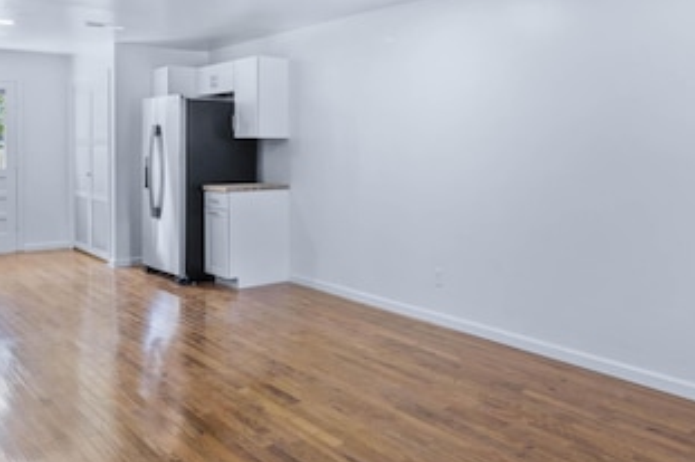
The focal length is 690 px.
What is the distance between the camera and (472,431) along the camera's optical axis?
3.33 m

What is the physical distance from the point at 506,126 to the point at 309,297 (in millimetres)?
2571

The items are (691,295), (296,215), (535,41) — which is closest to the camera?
(691,295)

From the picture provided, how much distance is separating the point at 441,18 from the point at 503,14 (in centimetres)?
64

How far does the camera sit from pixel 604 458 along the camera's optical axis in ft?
9.74

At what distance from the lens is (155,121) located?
294 inches

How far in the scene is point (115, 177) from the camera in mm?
8108

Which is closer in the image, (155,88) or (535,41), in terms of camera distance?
(535,41)

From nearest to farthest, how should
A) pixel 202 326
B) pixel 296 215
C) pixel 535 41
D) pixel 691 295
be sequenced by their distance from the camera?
pixel 691 295 → pixel 535 41 → pixel 202 326 → pixel 296 215

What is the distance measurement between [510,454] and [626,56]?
2340 millimetres

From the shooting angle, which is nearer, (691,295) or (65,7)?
(691,295)

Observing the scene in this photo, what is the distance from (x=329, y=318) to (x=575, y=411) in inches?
97.5

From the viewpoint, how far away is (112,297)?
21.5ft

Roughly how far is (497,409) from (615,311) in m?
1.02

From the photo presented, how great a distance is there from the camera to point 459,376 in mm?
4140

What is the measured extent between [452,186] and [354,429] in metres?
2.28

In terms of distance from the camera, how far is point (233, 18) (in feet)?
21.1

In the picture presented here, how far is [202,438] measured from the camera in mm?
3384

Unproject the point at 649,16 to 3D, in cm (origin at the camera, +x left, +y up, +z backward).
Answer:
(-173, 123, -367)

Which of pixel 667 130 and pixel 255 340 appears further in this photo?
pixel 255 340

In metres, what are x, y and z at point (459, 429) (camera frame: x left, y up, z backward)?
(-0.56, -0.97, -3.36)

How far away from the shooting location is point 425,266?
17.8ft

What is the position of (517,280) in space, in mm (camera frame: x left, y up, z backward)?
(-1183, -338, -4646)
